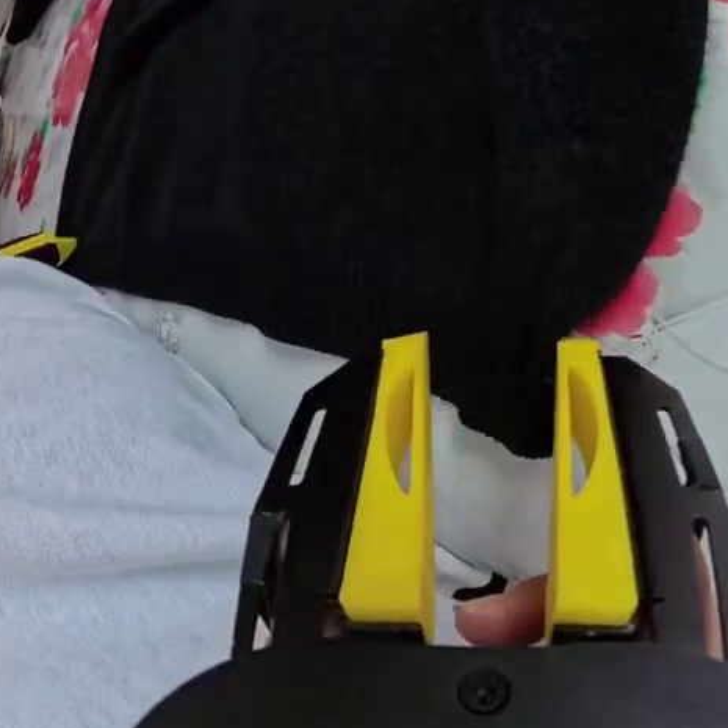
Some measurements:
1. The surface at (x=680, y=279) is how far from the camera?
3.9 in, roughly.
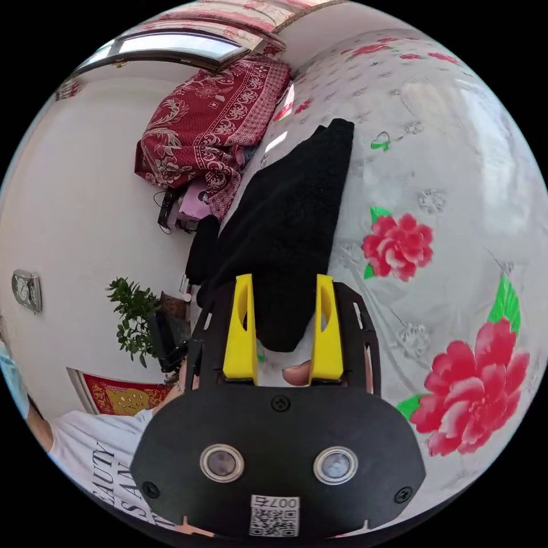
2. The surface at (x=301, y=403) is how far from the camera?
1.7 in, roughly.
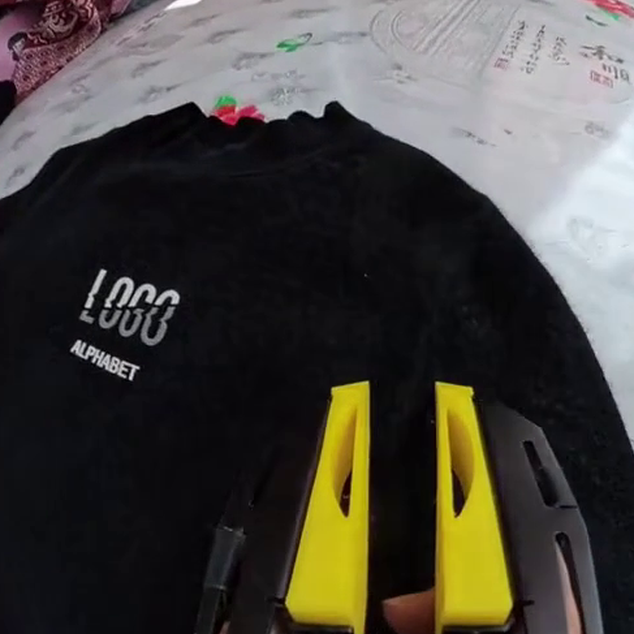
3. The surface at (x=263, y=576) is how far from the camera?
2.3 in, roughly.
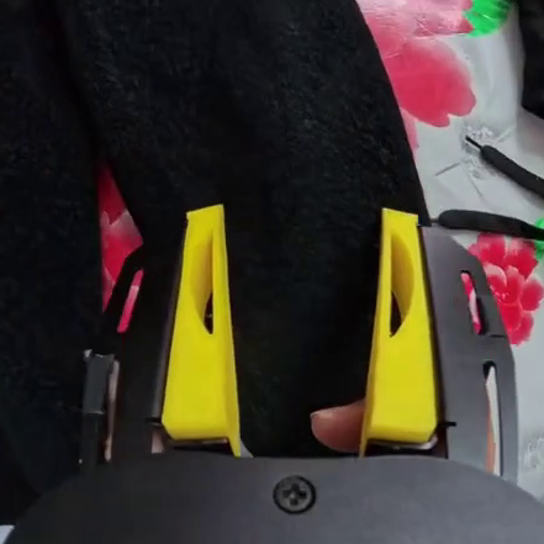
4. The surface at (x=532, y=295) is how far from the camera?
6.3 in, roughly.
